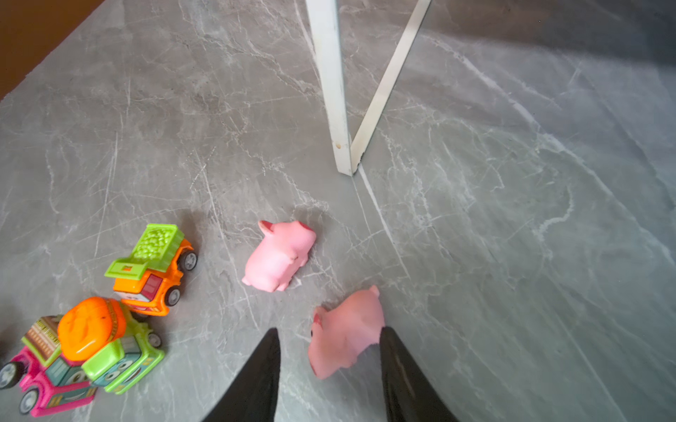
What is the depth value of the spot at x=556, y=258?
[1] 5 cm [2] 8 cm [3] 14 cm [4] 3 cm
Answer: 3
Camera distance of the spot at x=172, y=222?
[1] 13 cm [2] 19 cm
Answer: 2
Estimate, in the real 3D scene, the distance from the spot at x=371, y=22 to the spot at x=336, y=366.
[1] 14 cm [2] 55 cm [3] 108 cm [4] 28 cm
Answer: 4
